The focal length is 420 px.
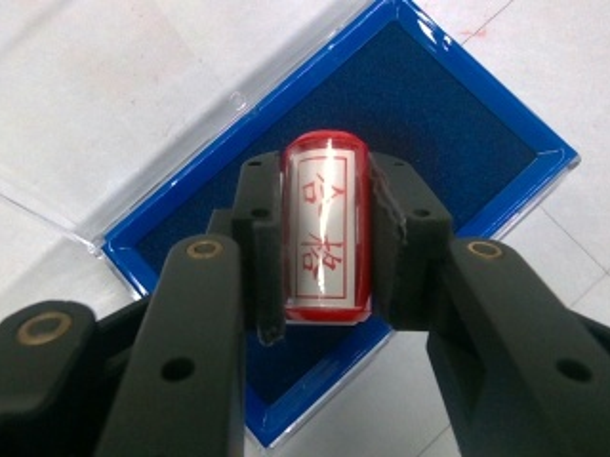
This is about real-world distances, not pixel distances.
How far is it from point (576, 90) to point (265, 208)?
132 millimetres

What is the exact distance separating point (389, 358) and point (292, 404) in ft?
0.12

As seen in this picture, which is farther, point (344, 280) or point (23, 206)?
point (23, 206)

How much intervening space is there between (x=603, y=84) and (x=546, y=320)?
13.2 cm

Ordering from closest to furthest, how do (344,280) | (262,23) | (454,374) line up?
(454,374) < (344,280) < (262,23)

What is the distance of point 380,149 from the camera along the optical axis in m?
0.14

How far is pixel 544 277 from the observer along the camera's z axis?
143mm

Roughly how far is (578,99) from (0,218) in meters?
0.22

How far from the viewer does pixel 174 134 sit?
0.15 metres

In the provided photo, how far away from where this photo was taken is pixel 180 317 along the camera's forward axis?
6.3cm

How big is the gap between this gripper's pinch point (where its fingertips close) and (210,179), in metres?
0.05

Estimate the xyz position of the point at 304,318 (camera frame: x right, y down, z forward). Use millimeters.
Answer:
(0, 22, 103)

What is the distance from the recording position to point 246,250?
0.09m

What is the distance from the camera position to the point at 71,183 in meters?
0.15

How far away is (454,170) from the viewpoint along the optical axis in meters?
0.13

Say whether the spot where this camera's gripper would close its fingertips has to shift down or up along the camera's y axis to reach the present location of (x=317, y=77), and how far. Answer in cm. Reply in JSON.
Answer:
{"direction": "up", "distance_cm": 4.6}

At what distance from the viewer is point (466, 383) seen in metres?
0.07

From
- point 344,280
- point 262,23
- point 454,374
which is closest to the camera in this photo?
point 454,374

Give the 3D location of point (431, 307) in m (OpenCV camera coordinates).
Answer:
(0.027, 0.017, 0.088)

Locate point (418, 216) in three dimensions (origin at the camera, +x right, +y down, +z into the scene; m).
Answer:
(0.022, -0.002, 0.083)

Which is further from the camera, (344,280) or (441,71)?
(441,71)

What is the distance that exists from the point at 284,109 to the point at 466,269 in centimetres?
8.7

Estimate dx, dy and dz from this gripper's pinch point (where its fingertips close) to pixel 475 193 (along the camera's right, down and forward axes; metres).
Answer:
(0.052, -0.007, 0.025)

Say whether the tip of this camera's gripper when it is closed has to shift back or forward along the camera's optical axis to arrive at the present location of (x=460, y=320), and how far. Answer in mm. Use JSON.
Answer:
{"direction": "back", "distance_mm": 28}

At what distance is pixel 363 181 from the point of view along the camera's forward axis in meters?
0.11
